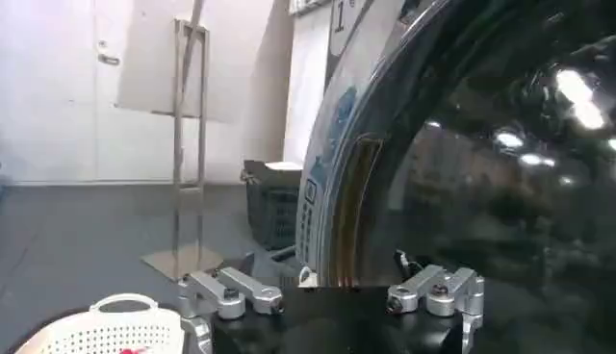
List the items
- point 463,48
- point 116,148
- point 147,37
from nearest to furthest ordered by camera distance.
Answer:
point 463,48 < point 147,37 < point 116,148

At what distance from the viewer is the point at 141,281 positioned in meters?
1.248

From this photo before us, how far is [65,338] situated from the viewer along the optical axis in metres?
0.647

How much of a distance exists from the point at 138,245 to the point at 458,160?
5.545ft

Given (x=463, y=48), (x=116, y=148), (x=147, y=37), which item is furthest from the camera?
(x=116, y=148)

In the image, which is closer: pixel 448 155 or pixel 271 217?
pixel 448 155

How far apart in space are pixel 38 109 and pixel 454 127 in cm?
320.2

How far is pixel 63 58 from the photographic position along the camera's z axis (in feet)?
8.148

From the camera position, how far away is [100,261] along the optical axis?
1.380 metres

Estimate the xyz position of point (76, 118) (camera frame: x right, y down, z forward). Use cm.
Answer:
(-195.9, -52.6, 259.7)

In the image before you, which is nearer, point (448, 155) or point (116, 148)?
point (448, 155)

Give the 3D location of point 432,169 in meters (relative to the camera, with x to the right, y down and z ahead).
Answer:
(0.110, -0.011, 0.281)

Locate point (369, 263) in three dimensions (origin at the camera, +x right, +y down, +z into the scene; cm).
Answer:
(5.7, 8.0, 30.7)

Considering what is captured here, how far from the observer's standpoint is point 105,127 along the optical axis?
8.906ft

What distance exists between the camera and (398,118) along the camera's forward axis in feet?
0.848

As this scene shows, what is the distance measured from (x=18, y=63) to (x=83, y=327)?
2690 millimetres

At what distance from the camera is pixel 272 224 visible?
5.440 ft

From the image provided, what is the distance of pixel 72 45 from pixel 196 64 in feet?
6.305

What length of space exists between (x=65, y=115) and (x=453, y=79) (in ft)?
10.417

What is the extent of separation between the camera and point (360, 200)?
0.286m

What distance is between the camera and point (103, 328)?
67.4cm

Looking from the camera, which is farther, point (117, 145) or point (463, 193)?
point (117, 145)

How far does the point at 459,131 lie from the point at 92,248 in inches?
68.42
